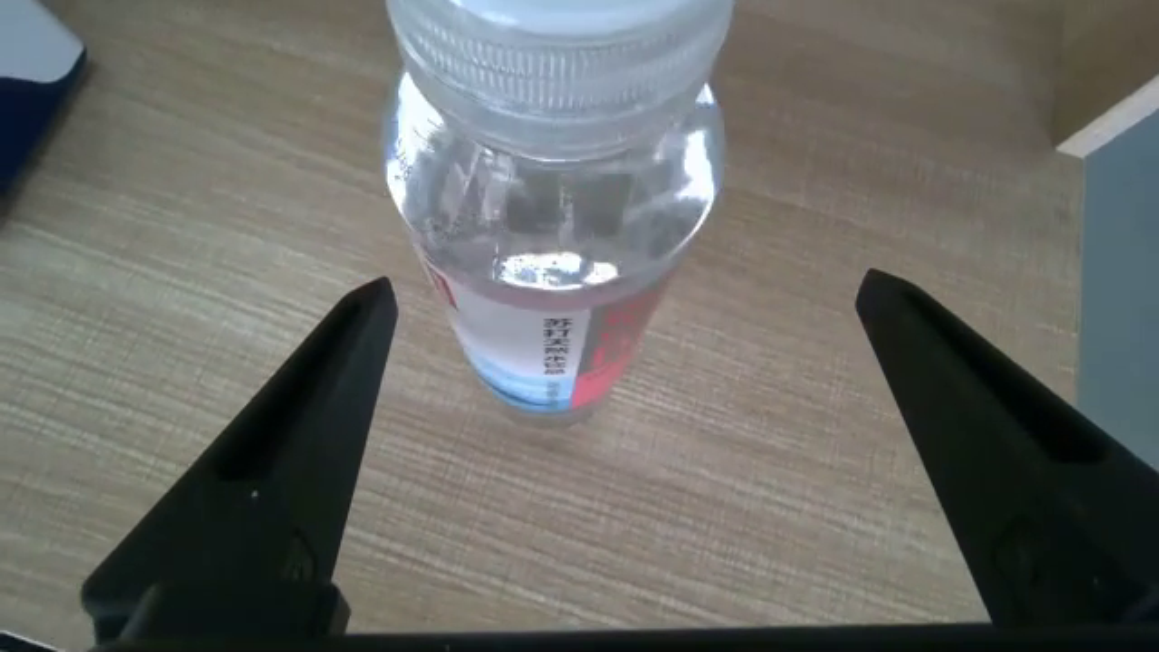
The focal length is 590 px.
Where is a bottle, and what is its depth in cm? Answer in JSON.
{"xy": [553, 129], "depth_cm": 6.5}
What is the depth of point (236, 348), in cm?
23.8
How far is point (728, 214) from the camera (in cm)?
27.1
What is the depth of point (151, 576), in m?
0.063
